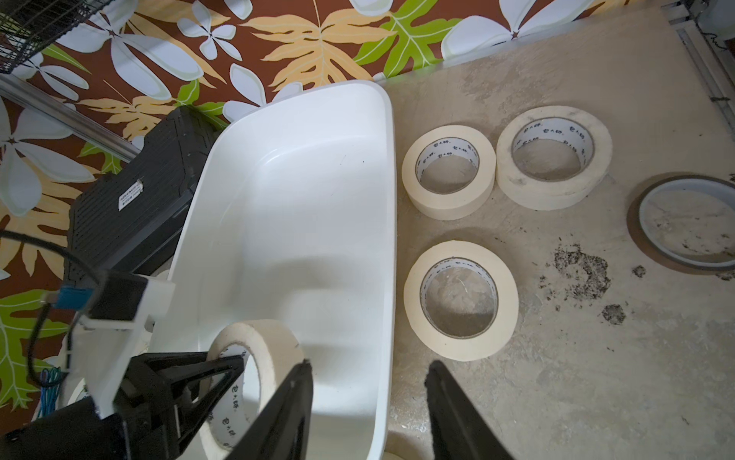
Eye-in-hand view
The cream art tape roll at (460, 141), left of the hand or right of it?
right
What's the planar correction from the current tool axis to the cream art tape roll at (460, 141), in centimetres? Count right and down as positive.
(12.5, -3.2)
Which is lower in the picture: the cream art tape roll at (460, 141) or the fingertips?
the fingertips
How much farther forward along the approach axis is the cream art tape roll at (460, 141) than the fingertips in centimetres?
29.8
